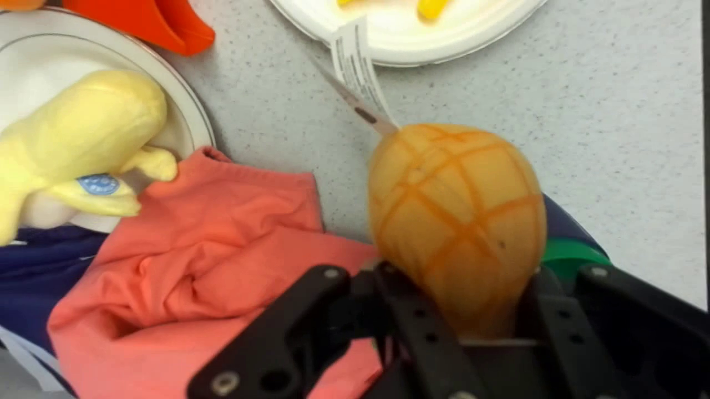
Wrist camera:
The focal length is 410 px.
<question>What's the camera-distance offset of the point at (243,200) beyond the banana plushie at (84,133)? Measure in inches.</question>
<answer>2.7 inches</answer>
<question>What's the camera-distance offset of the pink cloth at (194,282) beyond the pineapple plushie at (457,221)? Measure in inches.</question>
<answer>6.7 inches</answer>
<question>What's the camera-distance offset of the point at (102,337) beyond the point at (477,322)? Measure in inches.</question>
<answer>5.4 inches</answer>
